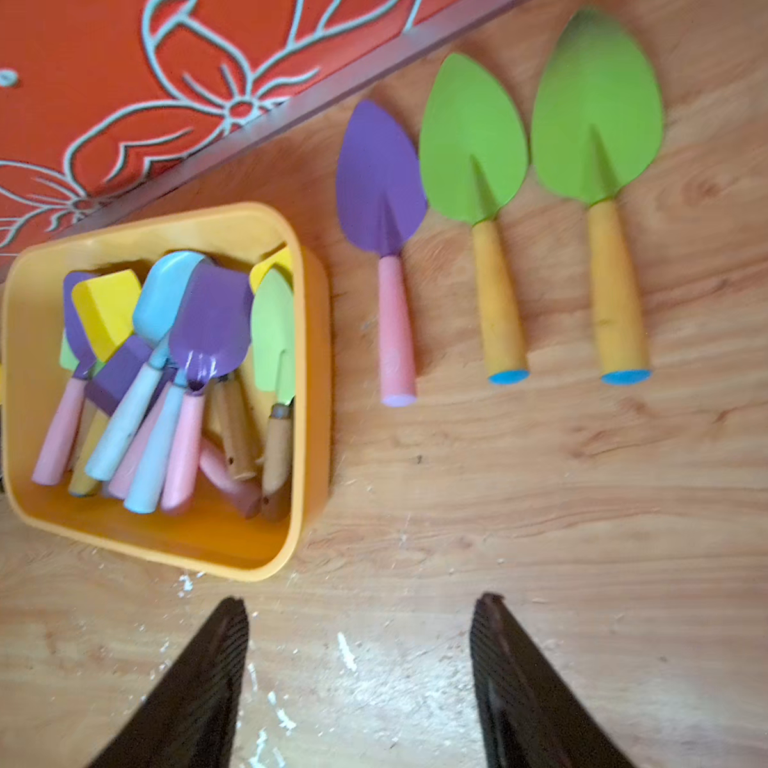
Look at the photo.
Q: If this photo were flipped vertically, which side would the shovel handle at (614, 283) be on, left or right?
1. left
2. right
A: 2. right
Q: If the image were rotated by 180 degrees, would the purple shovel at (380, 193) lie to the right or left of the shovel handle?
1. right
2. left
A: 1. right
